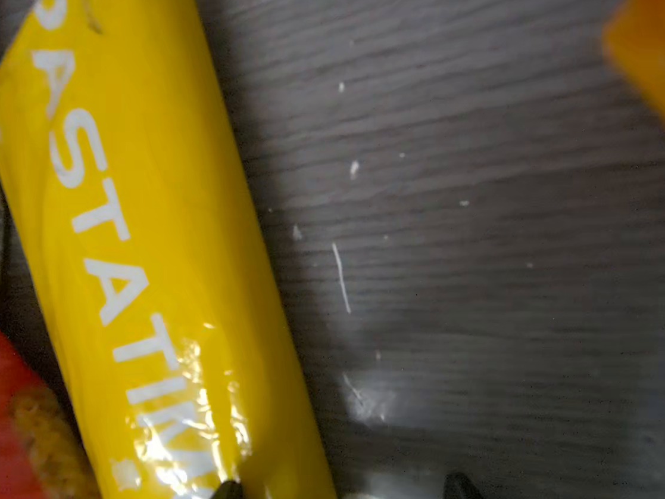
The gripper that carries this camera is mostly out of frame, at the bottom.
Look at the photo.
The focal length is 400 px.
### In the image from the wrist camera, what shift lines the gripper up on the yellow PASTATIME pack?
5.2 cm to the left, 7.9 cm up

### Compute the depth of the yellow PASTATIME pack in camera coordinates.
8.2 cm

